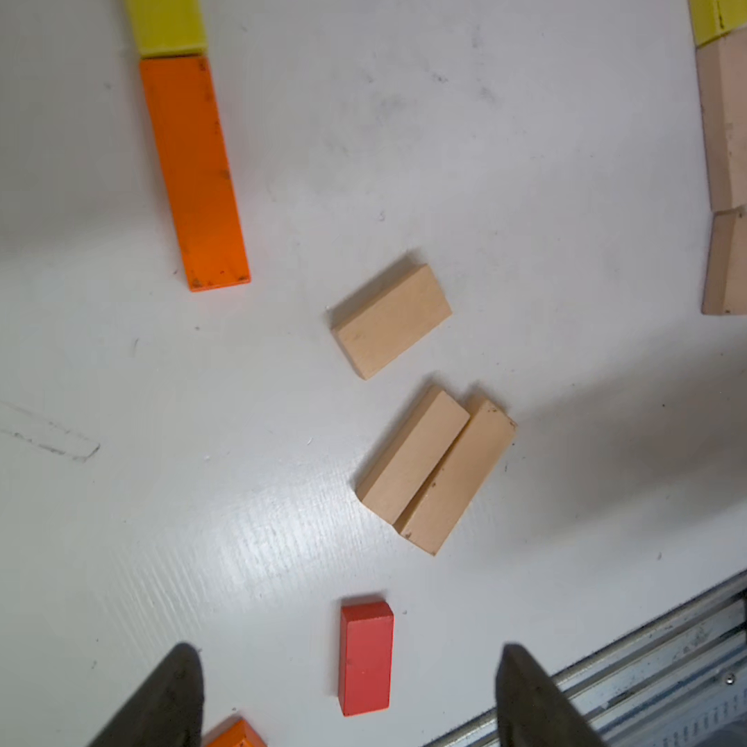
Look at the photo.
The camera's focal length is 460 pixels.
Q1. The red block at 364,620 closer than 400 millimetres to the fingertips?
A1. yes

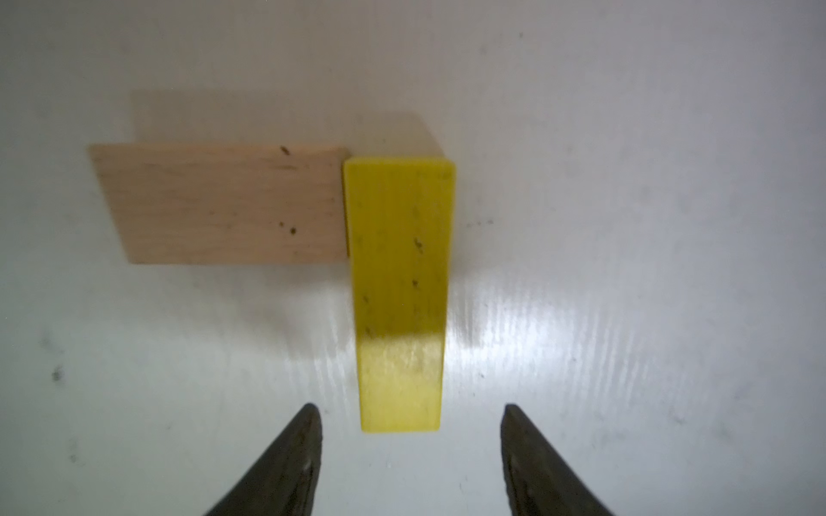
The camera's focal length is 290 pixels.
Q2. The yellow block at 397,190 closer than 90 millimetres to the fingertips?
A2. yes

